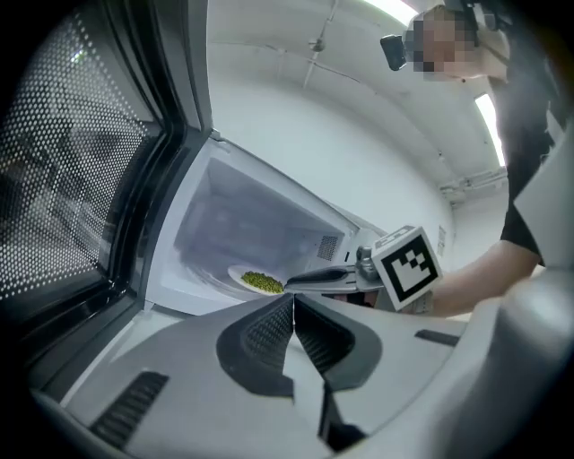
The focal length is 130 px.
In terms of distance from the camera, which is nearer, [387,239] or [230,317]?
[230,317]

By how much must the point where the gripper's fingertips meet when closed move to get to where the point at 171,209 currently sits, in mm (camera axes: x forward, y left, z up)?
(13, 140, 73)

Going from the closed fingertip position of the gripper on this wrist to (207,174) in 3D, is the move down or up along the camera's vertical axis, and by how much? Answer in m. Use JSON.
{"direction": "up", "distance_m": 0.133}

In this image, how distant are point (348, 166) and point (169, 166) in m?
1.642

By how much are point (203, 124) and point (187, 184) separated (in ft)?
0.229

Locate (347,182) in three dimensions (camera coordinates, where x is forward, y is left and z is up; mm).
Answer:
(1375, -627, 485)

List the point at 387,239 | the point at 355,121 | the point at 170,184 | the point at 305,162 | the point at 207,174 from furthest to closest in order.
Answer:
the point at 355,121 → the point at 305,162 → the point at 207,174 → the point at 387,239 → the point at 170,184

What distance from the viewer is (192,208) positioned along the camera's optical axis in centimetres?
29.9

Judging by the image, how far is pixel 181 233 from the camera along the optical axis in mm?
262

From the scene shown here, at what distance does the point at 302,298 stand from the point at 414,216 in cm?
238.3

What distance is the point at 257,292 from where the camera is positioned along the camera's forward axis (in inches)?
8.51

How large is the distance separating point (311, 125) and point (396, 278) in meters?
1.770

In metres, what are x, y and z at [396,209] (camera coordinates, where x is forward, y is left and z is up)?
(1.508, -1.406, 0.231)

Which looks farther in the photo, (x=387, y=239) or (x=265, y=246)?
(x=265, y=246)

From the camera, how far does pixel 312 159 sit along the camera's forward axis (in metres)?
1.317

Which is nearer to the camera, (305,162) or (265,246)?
(265,246)

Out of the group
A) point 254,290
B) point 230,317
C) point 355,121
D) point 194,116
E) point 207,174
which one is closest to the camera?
point 230,317

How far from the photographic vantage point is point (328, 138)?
4.536 feet

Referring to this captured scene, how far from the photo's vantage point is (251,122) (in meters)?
1.228

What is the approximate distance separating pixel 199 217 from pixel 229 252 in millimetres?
139

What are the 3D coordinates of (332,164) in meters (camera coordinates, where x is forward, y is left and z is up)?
(1.356, -0.458, 0.675)

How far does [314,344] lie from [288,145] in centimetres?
151.6

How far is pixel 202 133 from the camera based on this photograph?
0.375ft

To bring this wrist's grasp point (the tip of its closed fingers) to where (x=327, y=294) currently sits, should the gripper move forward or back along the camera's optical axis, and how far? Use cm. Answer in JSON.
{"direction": "forward", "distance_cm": 3.9}

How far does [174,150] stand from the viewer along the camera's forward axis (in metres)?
0.092

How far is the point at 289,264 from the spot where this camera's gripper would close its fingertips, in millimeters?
301

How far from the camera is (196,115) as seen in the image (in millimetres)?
87
